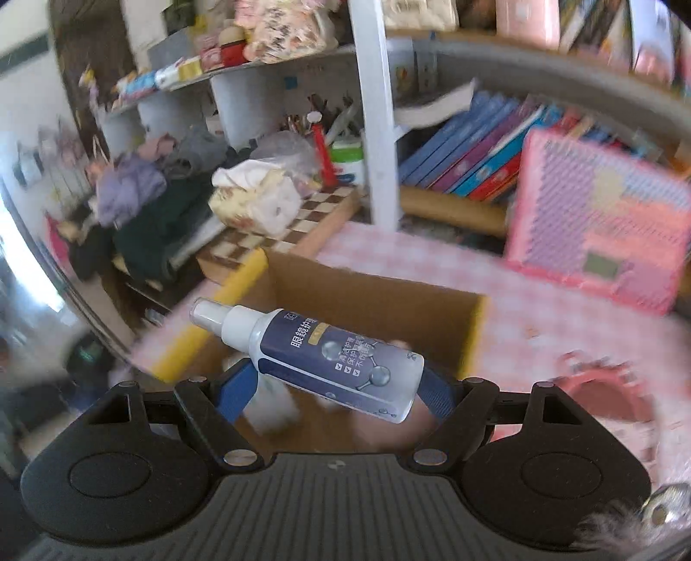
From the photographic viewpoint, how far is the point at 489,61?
0.459 metres

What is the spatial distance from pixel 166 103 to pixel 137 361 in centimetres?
85.7

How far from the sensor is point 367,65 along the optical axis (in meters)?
0.368

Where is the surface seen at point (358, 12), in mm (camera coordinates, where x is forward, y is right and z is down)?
(311, 33, -365)

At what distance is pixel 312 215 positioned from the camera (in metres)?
0.514

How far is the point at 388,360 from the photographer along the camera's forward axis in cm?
11.8

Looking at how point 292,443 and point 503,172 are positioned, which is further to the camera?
point 503,172

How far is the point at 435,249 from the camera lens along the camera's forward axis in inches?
19.26

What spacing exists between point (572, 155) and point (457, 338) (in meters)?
0.319

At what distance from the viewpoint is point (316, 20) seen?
13.96 inches

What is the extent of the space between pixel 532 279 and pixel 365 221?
0.321 metres

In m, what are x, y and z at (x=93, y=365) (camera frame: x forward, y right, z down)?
(0.991, -0.939, 0.303)

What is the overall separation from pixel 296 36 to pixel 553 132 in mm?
404

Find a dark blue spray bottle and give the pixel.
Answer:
(328, 358)

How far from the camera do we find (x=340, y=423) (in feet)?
0.994

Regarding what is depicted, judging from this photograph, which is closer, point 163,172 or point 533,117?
point 533,117

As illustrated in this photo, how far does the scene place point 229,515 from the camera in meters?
0.040
